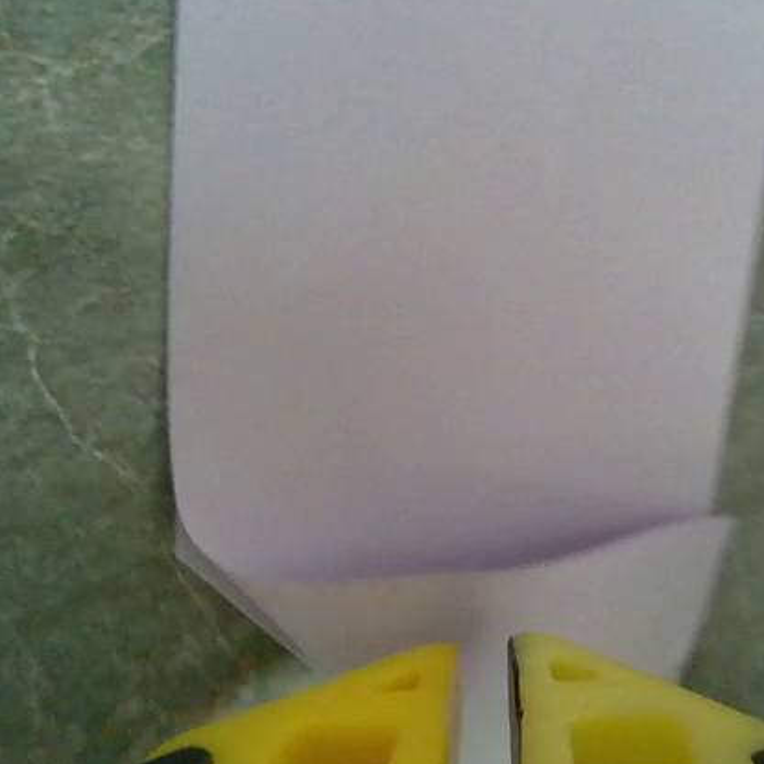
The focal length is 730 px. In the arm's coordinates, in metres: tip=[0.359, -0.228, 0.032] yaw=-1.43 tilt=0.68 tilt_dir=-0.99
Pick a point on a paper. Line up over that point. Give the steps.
Paper: at (626, 598)
Spot straight below the gripper: (412, 619)
Offset right in the picture ≈ 0.045 m
Offset up in the picture ≈ -0.009 m (measured in the arm's xy plane; from this camera angle, the point appears above the landing spot)
Picture right, in the arm's axes = (cos(yaw), sin(yaw)) = (cos(-1.43), sin(-1.43)) = (0.140, -0.990)
Picture up, in the arm's axes = (-sin(yaw), cos(yaw)) = (0.990, 0.140)
Move = offset right × picture right + offset up × picture up = 0.045 × (0.140, -0.990) + (-0.009) × (0.990, 0.140) = (-0.003, -0.046) m
Target = tip + move = (0.359, -0.228) + (-0.003, -0.046) = (0.356, -0.274) m
Length of the move = √((-0.003)² + (-0.046)²) = 0.046 m
Lined up to begin with (within 0.02 m)? 0.046 ≥ 0.02, so no
